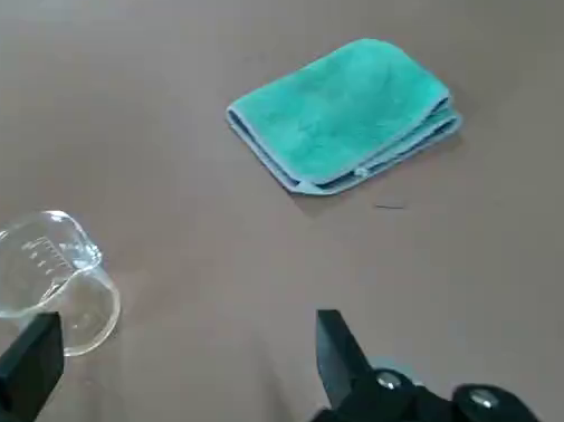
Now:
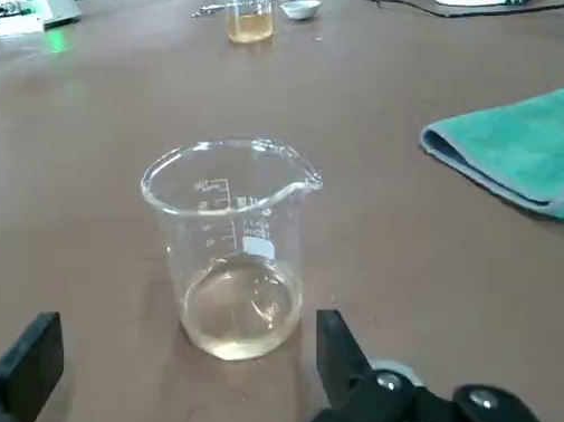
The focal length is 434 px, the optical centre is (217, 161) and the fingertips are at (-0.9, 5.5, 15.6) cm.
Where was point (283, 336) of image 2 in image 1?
[109, 329]
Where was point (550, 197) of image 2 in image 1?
[301, 176]
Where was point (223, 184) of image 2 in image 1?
[45, 239]
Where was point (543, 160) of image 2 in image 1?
[302, 140]
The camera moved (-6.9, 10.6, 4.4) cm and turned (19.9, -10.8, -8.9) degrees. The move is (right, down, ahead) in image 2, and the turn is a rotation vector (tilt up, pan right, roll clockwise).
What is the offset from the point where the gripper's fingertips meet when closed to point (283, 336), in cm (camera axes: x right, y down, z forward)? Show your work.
Match in image 1: (109, 329)
Lens distortion: small
Without the rotation = (109, 329) rotated by (-19.9, 10.8, 8.9) degrees = (137, 509)
Shift in y = 509 − 336 = 173 px
Pixels from centre = 509 − 161 = 348 px
Depth = (focal length × move down − pixels from centre × move ahead) / shift = (434 × 10.6 − 348 × 4.4) / 173 = (4600.4 − 1531.2) / 173 = 3069.2 / 173 = 17.7 cm
Right of the camera = (x − centre x) × depth / focal length = (283 − 217) × 17.7 / 434 = 2.7 cm
Down from the camera = (y − centre y) × depth / focal length = (336 − 161) × 17.7 / 434 = 7.1 cm
From the fingertips = (right, down, depth) − fingertips = (2.7, 7.1, 17.7) − (-0.9, 5.5, 15.6) = (3.6, 1.6, 2.1) cm
Would closing now pinch that exact spot? no
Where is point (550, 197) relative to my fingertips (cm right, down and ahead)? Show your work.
Match in image 1: (301, 176)
Lens distortion: small
Without the rotation = (301, 176) rotated by (-19.9, 10.8, 8.9) degrees = (385, 363)
Shift in y = 363 − 197 = 166 px
Pixels from centre = 363 − 161 = 202 px
Depth = (focal length × move down − pixels from centre × move ahead) / shift = (434 × 10.6 − 202 × 4.4) / 166 = (4600.4 − 888.8) / 166 = 3711.6 / 166 = 22.4 cm
Right of the camera ≈ 17.4 cm
Down from the camera ≈ 1.8 cm
From the fingertips = (right, down, depth) − fingertips = (17.4, 1.8, 22.4) − (-0.9, 5.5, 15.6) = (18.3, -3.7, 6.8) cm
Would closing now pinch that exact spot? no
